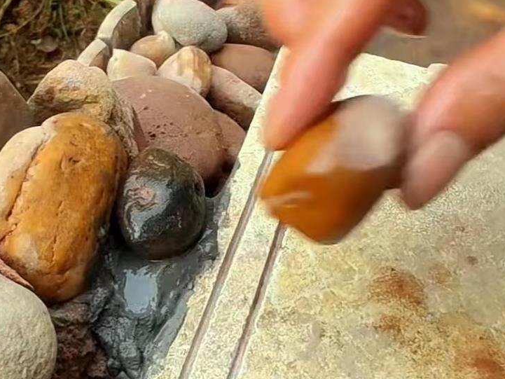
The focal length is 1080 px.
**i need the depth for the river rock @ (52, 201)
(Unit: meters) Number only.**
0.440

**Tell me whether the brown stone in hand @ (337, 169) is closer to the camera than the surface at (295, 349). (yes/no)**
Yes

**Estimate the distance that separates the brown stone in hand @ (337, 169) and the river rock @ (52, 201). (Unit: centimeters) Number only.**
14.9

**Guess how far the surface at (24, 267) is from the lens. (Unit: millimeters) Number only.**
440

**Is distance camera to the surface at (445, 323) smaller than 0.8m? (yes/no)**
Yes

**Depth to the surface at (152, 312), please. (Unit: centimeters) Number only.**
47.4

